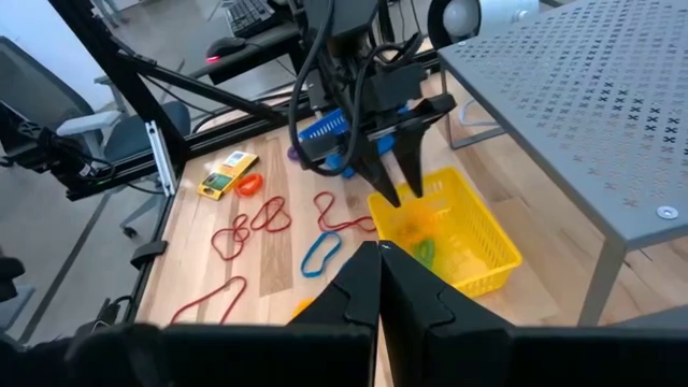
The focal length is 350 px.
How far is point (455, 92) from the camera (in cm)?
64.0
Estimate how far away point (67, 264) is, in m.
2.10
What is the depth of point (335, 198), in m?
0.53
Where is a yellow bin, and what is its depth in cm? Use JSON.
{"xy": [447, 218], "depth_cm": 43.6}
